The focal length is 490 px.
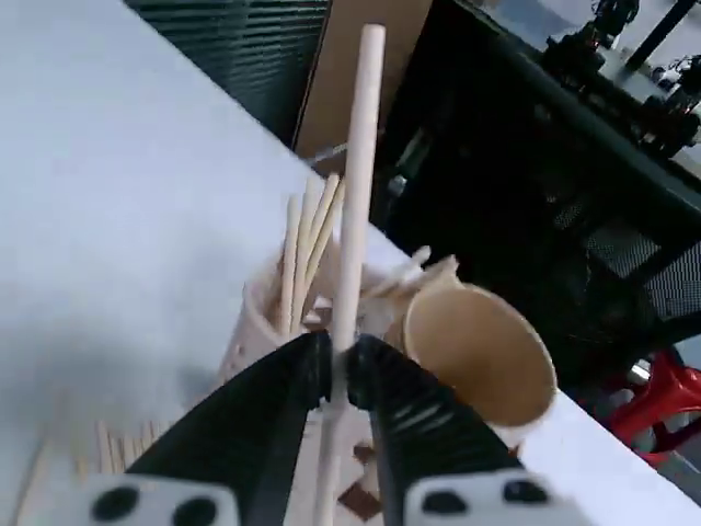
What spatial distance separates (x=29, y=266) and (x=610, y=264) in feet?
1.994

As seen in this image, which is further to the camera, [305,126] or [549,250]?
[305,126]

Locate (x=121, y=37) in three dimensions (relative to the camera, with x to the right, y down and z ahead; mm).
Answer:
(-272, -255, 560)

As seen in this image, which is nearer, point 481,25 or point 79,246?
point 79,246

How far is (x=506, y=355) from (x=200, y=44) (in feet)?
3.014

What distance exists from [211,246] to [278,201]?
9.8 centimetres

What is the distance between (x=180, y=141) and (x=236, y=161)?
2.22 inches

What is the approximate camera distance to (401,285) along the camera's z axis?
0.250 m

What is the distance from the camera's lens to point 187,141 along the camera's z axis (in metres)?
0.501

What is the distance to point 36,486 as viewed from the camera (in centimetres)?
27.6

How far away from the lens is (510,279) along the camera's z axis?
0.733 m

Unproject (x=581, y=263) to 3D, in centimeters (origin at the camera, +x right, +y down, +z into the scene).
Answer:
(28.6, 0.0, 64.5)

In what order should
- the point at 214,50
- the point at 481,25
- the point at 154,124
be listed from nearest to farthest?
the point at 154,124 → the point at 214,50 → the point at 481,25

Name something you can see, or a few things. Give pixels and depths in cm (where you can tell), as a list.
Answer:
- single chopstick [358, 153]
- basket [261, 330]: 21.2 cm

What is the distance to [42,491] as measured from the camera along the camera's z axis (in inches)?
10.87

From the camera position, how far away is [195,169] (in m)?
0.481

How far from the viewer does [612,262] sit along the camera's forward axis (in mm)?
614

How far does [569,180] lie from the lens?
56.7 cm
